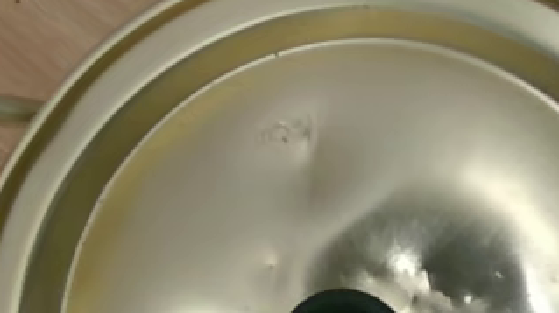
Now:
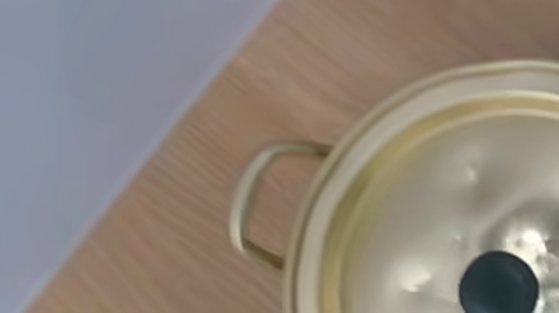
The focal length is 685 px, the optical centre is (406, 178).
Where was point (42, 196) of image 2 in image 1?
out of view
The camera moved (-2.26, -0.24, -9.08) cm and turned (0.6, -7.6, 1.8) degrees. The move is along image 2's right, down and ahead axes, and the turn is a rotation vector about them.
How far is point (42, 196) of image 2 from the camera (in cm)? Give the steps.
Same point in image 1: out of view, so can't triangulate
Depth by eye: about 32.3 cm
